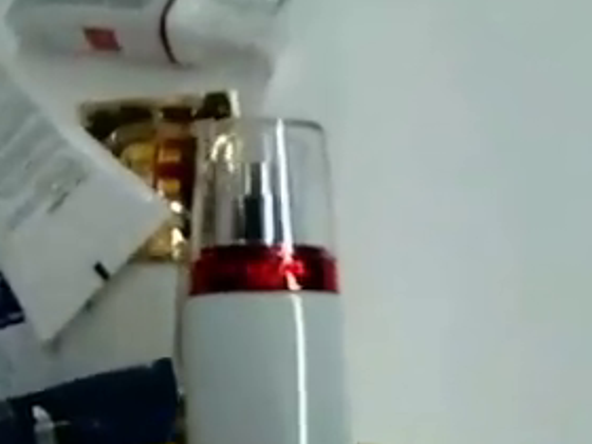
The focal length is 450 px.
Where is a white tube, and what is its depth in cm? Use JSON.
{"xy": [17, 182], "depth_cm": 13.0}
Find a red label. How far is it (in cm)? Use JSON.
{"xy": [100, 39], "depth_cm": 15.2}
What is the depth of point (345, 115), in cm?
15.7
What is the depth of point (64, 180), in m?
0.132
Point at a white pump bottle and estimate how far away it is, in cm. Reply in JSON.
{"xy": [265, 383], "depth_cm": 9.2}
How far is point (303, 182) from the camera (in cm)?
11.5
